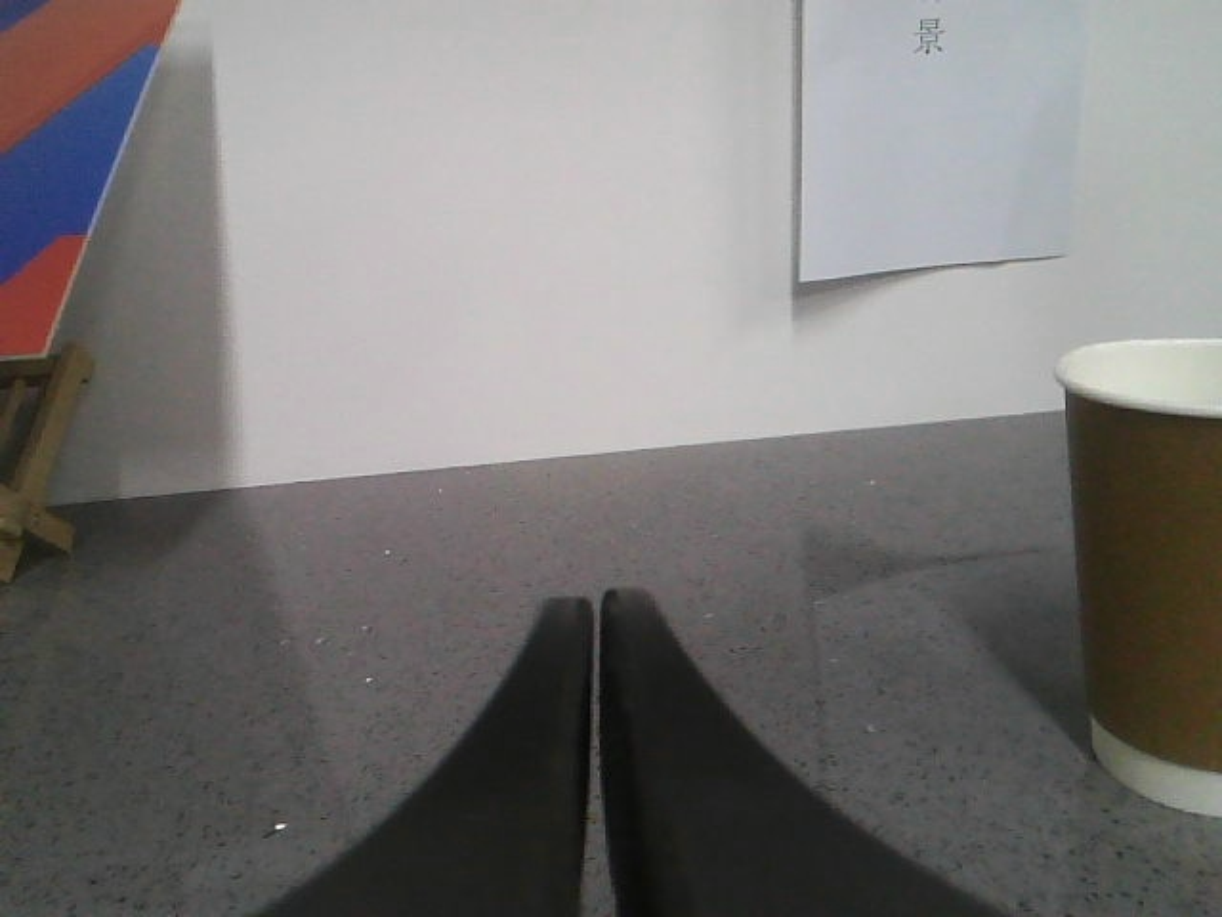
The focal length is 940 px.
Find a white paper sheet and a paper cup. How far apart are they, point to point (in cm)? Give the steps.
White paper sheet: at (940, 104), depth ~ 62.3 cm
Paper cup: at (1121, 526), depth ~ 28.2 cm
Gap in the image plane ~ 24.9 cm
Depth gap = 62.3 - 28.2 = 34.1 cm
Distance = sqrt(gap in the image plane**2 + depth gap**2) = sqrt(24.9**2 + 34.1**2) = 42.2 cm
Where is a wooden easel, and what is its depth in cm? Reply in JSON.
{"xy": [62, 373], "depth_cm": 62.1}
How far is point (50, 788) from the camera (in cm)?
35.0
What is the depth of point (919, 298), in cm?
66.1
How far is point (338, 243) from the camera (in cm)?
64.7
